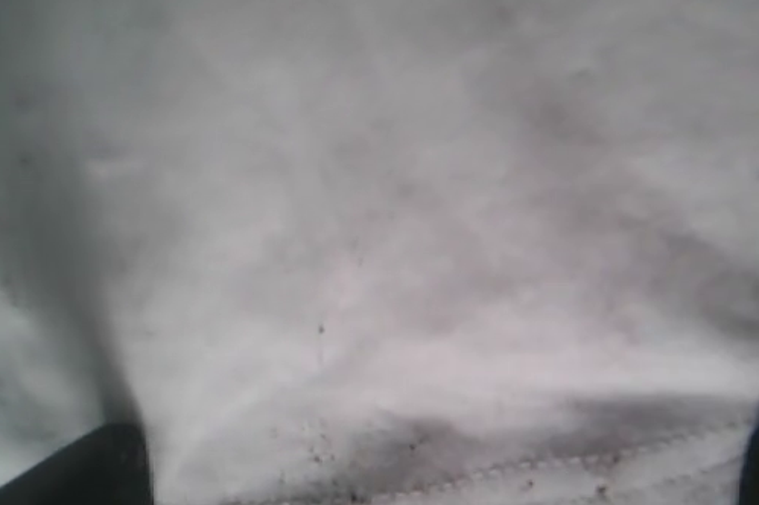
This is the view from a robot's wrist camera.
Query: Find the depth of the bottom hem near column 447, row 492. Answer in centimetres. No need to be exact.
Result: It's 12 centimetres away.
